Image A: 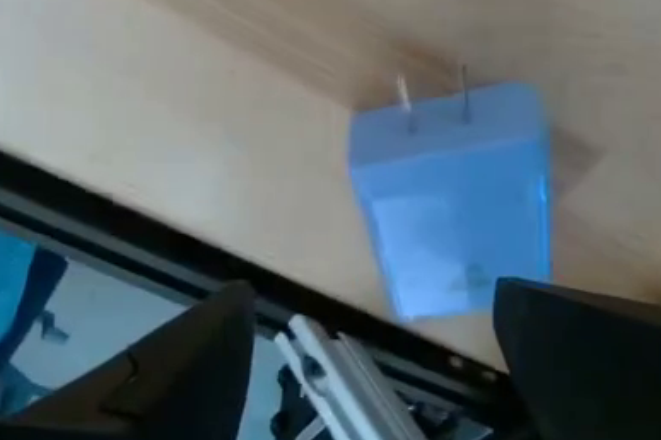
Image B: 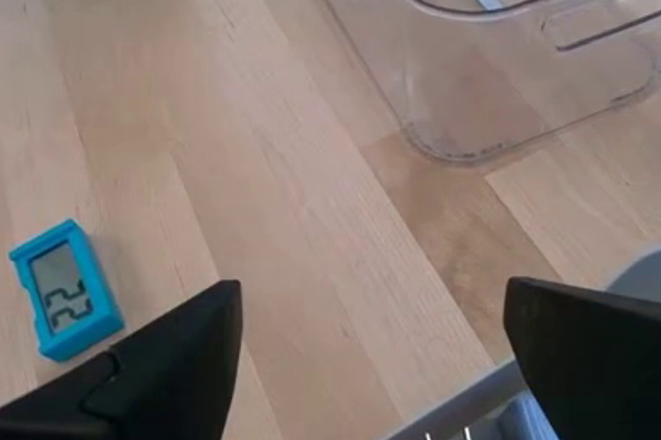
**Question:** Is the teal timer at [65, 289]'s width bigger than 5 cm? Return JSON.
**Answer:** {"result": false}

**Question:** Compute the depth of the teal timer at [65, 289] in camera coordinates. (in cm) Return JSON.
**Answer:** {"result_cm": 26.5}

